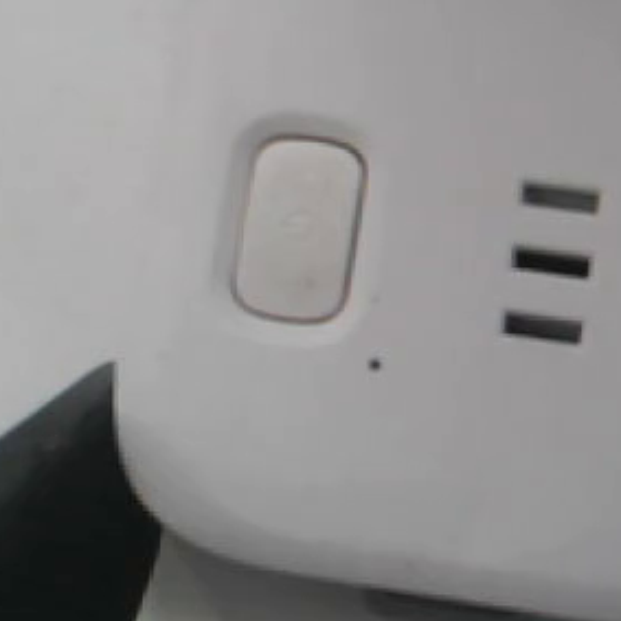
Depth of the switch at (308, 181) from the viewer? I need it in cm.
10.0
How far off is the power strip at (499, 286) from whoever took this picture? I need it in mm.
98
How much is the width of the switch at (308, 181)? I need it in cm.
1.1
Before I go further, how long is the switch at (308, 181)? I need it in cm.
1.7
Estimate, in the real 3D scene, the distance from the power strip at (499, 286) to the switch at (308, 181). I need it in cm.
2.0
